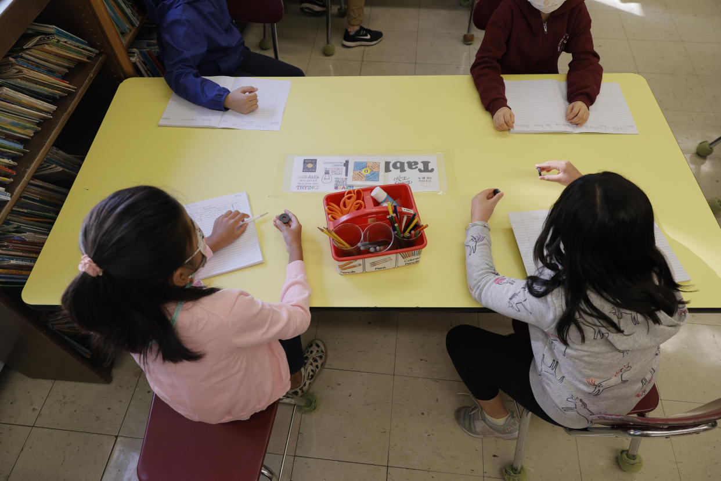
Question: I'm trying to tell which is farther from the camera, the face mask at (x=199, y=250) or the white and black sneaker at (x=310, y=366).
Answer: white and black sneaker

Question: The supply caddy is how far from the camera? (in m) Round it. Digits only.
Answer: 1.2

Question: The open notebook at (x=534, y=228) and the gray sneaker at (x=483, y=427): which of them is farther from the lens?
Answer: gray sneaker

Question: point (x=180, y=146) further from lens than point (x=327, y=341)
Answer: nope

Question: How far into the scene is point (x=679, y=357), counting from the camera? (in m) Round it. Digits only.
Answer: 1.8

